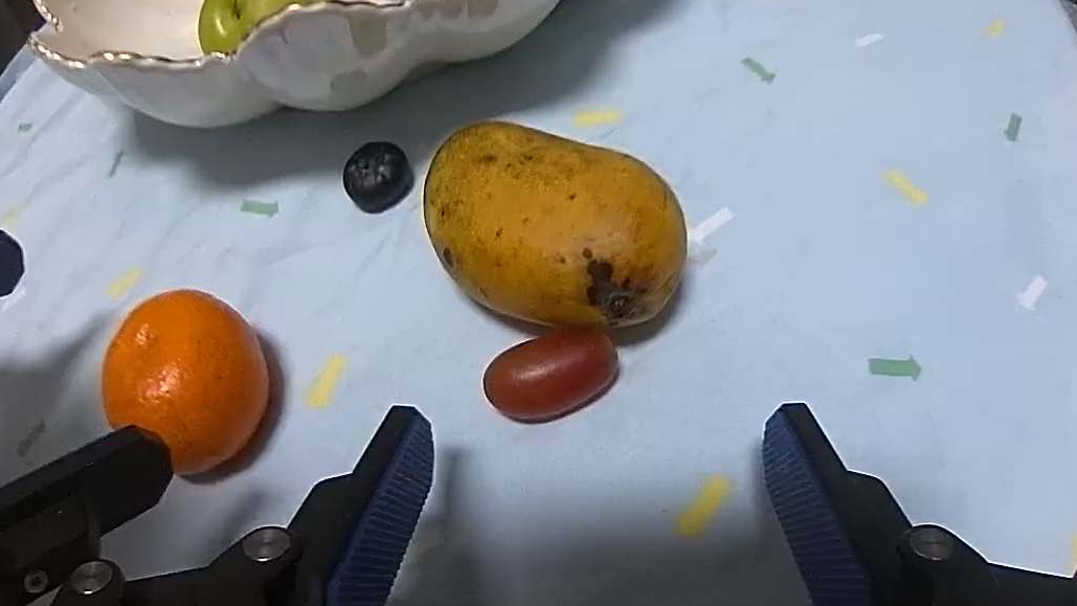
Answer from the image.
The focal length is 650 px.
To fill a windowsill from end to end, which would you need a greater number of, the yellow-brown mango or the small red oblong fruit at pixel 543,377? Answer: the small red oblong fruit
Is it false that the small red oblong fruit at pixel 543,377 is bigger than the yellow-brown mango in real life? Answer: yes
